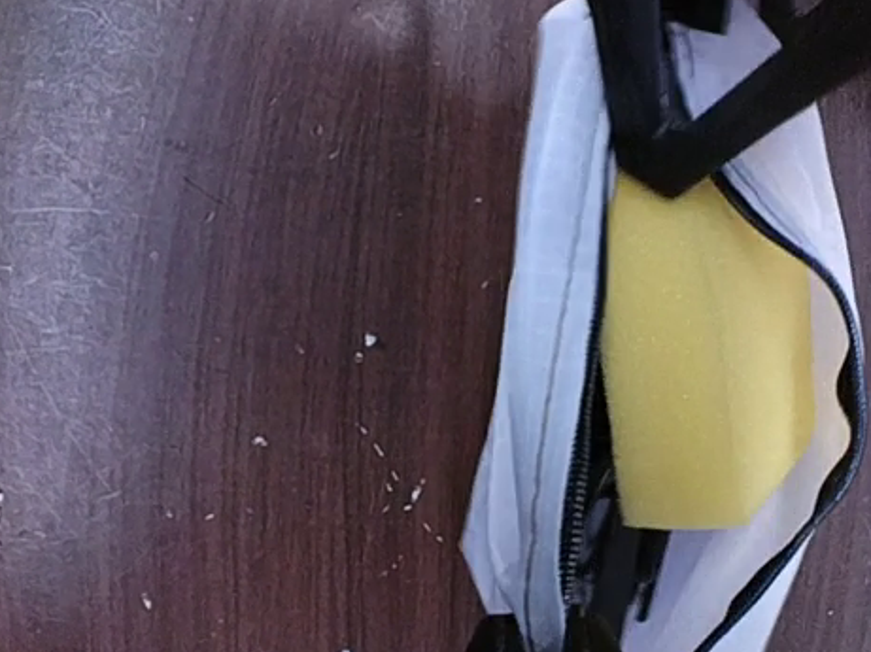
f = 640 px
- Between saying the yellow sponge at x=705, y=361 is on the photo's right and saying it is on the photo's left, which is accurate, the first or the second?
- The first.
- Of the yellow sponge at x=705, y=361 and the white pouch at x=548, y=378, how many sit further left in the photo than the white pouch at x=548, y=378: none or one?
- None.
